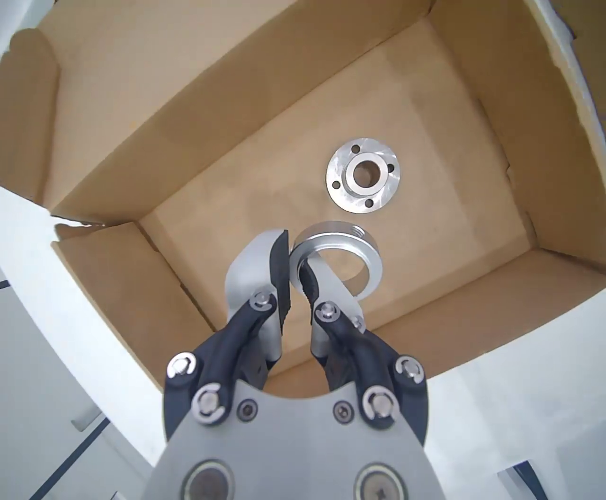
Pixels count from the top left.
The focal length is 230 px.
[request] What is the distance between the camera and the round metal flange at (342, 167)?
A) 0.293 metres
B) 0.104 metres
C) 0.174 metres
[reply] C)
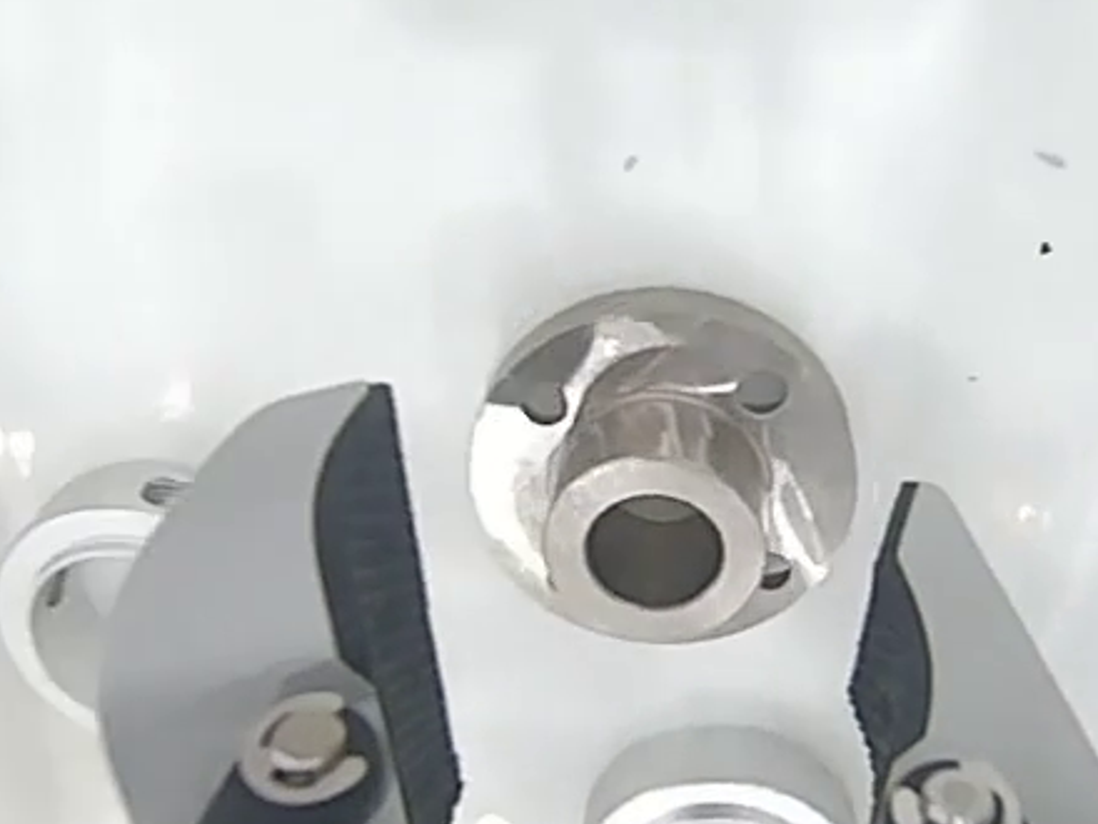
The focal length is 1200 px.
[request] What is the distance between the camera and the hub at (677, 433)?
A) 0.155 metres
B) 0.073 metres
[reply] A)
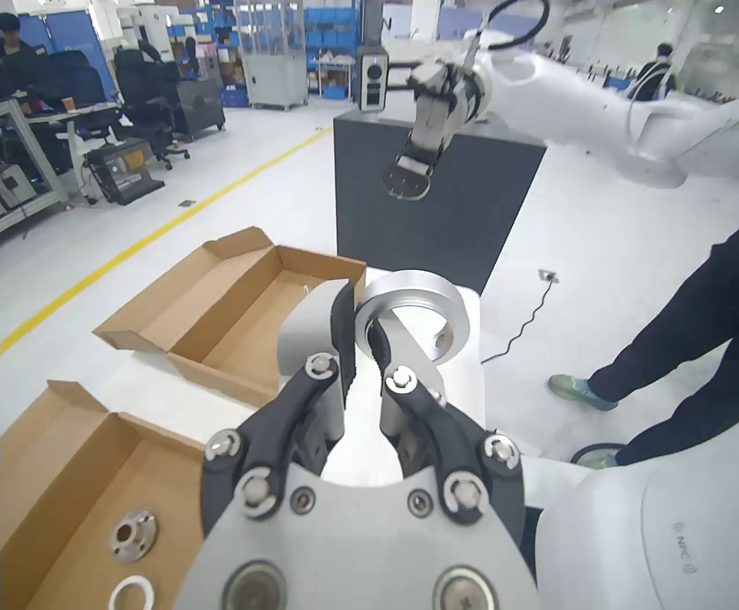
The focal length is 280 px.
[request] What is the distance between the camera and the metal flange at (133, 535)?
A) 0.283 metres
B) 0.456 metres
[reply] A)
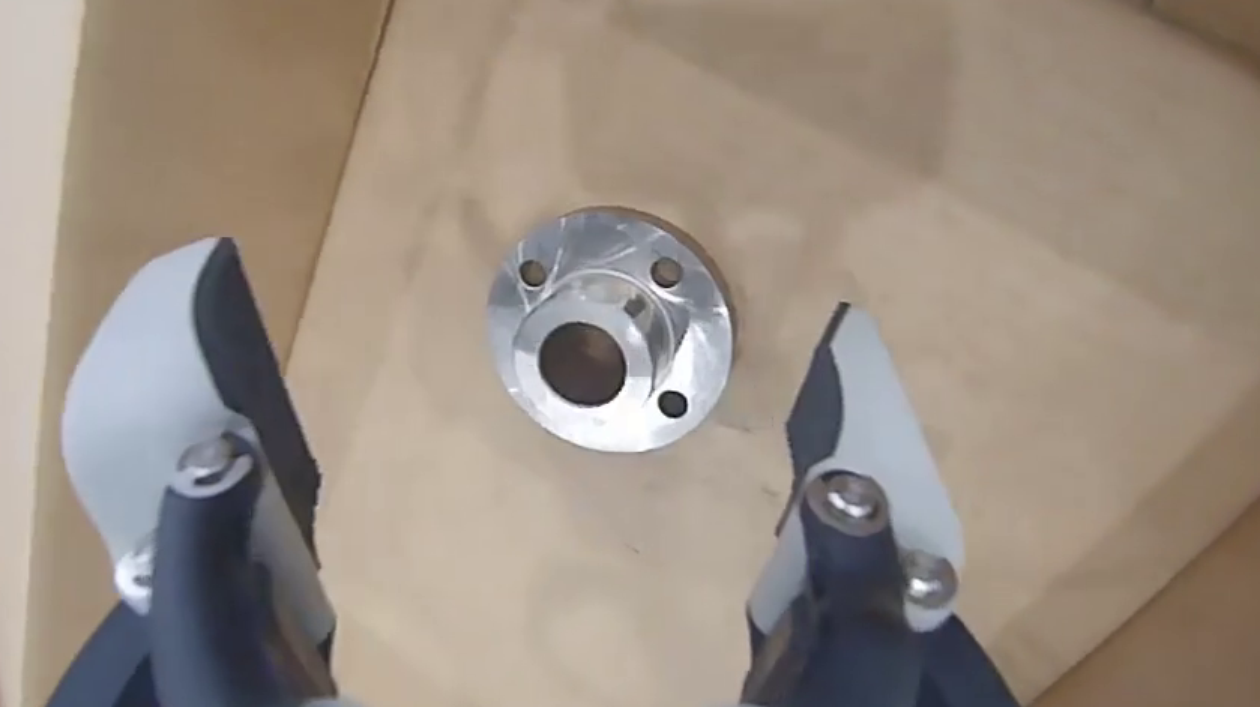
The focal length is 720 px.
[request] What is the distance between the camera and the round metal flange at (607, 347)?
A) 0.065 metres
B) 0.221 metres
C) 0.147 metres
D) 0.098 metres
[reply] C)
